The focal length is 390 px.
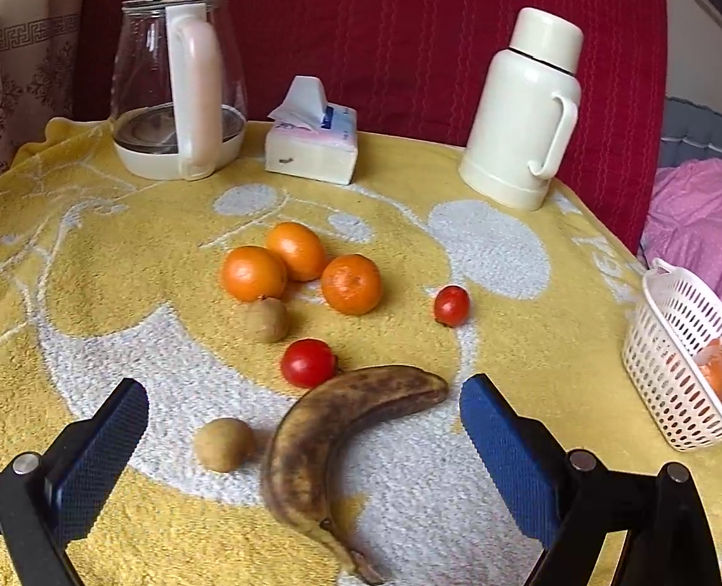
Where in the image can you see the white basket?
(679, 358)

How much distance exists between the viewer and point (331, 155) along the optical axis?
38.1cm

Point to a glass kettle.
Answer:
(174, 79)

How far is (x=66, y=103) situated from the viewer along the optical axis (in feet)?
2.239

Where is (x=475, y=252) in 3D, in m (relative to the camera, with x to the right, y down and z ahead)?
(0.106, -0.036, 0.349)

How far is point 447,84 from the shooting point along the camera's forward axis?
2.781 feet

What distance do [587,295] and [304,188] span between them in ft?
1.013

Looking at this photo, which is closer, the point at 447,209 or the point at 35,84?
the point at 447,209

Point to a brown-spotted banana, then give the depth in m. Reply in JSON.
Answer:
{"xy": [340, 421], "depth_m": 0.179}

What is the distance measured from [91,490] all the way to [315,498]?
108mm

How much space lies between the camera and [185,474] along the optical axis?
0.527ft

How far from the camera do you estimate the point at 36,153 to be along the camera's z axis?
0.307m

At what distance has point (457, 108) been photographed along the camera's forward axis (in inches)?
34.60

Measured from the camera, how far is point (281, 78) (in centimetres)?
79.7

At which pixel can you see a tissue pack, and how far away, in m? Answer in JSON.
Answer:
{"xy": [312, 136], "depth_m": 0.371}

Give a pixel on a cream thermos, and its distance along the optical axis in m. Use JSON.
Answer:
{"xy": [524, 110], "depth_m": 0.389}

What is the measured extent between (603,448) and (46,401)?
1.156 feet

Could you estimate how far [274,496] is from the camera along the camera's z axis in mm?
150

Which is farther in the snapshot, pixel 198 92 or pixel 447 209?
pixel 447 209

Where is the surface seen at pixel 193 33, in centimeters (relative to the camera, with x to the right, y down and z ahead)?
(-12.2, -20.0, 23.2)

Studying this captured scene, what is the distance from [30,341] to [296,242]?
19.3 cm
